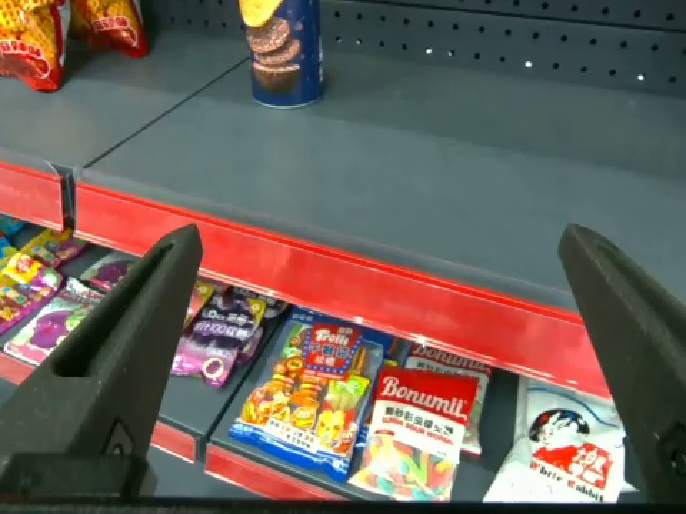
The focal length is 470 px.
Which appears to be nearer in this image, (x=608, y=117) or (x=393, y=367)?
(x=608, y=117)

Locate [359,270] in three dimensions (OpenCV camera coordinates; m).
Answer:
(0.009, 0.008, 0.262)

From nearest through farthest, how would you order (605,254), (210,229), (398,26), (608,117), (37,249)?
(605,254)
(210,229)
(608,117)
(398,26)
(37,249)

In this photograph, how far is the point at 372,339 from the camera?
68.9 cm

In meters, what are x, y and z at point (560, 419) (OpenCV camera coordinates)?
(0.264, 0.197, 0.573)

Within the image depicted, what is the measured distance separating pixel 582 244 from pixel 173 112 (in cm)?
37.0

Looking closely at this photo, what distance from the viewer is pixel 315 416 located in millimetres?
601

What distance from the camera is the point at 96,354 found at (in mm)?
84

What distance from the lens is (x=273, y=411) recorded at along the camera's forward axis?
610 millimetres

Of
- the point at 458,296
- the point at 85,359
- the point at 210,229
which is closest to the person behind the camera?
the point at 85,359

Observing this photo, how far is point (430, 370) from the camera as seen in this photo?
0.651 meters

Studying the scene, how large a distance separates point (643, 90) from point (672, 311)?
43.4cm

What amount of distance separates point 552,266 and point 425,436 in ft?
1.274

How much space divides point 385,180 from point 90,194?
0.646 feet

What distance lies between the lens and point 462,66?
1.549 feet

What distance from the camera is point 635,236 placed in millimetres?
277

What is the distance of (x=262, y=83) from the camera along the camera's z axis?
1.279 ft

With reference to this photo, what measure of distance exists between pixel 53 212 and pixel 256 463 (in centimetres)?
39.7

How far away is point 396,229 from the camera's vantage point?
27.5cm

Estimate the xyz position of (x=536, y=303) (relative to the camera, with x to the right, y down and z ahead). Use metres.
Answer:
(0.098, 0.024, 0.240)

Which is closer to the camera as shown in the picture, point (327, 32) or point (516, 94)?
point (516, 94)

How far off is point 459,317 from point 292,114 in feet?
0.761

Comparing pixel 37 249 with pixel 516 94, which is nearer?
pixel 516 94
